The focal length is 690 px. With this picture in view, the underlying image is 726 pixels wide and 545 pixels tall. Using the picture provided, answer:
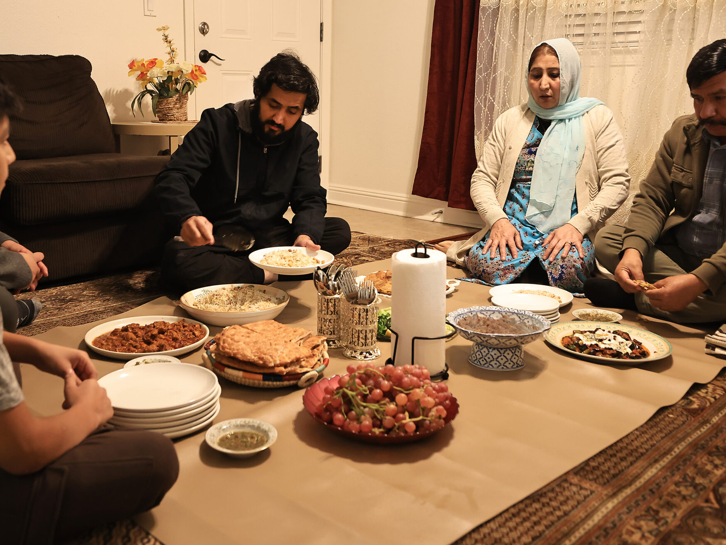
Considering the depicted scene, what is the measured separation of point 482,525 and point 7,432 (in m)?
0.89

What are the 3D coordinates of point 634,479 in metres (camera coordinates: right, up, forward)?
(0.59, -0.45, 1.56)

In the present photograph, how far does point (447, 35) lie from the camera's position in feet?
15.7

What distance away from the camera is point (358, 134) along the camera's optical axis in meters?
5.65

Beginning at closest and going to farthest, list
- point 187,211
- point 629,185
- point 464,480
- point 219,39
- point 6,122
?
point 6,122 → point 464,480 → point 187,211 → point 629,185 → point 219,39

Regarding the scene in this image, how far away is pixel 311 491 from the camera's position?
1439 millimetres

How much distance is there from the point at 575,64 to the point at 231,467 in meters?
2.51

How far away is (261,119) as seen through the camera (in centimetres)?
279

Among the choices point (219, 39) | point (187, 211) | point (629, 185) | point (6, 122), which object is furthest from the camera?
point (219, 39)

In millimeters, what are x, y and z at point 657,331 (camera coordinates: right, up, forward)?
(1030, -208, 2503)

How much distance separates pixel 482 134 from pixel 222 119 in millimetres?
2242

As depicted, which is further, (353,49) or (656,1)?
(353,49)

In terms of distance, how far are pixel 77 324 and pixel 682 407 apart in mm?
2001

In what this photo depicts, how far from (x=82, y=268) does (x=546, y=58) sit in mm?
2343

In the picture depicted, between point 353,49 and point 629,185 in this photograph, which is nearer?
point 629,185

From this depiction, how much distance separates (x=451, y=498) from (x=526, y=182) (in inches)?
84.4

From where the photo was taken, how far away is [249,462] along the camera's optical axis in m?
1.53

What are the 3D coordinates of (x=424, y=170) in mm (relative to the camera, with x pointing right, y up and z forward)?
(447, 753, 5110)

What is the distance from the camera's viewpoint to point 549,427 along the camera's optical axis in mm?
1764

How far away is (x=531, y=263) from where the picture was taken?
3.20 m

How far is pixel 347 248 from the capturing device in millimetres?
3898

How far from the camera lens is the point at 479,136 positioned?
463cm

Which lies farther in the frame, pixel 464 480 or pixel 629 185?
pixel 629 185
